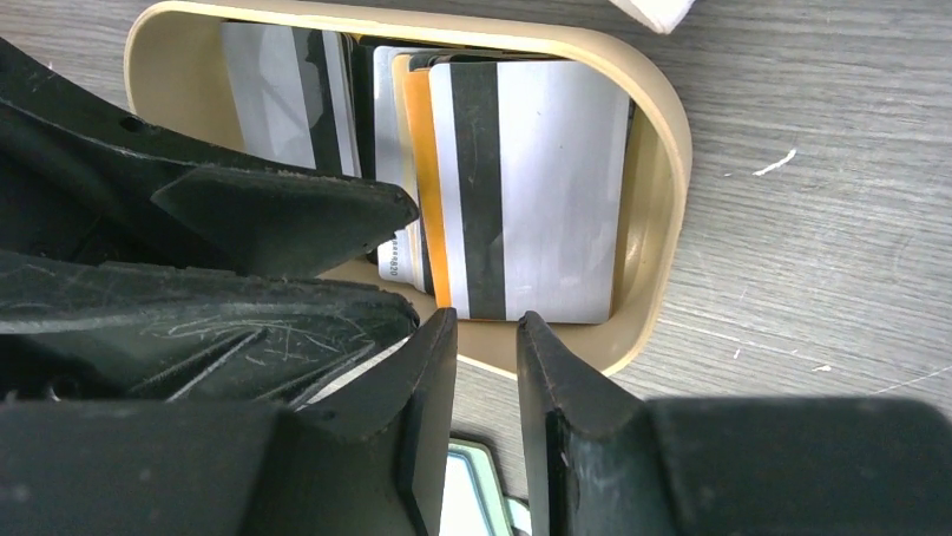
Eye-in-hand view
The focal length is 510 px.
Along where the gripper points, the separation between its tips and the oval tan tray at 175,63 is 8.5cm.
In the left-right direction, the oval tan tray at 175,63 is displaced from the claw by 10.9cm left.
